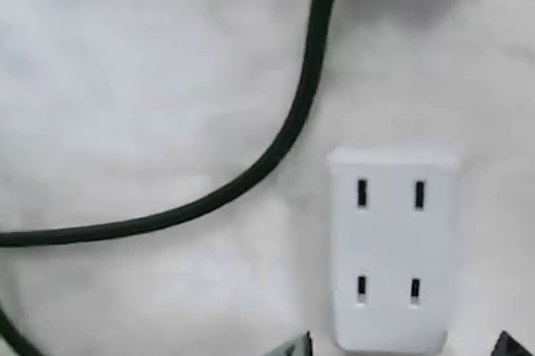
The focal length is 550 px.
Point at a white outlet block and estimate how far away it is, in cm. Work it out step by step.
Position in the image: (392, 246)
Opposite edges: (330, 258), (457, 256)
Apparent size = sqrt((457 - 330)^2 + (258 - 256)^2) = 127 px
Real size ≈ 2.8 cm
Depth = focal length * real size / apparent size = 550 * 2.8 / 127 = 12.1 cm
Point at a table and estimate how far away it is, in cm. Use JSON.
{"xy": [100, 92], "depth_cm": 13.8}
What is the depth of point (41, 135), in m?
0.143
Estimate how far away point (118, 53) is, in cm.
13.5
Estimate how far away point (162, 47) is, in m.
0.133
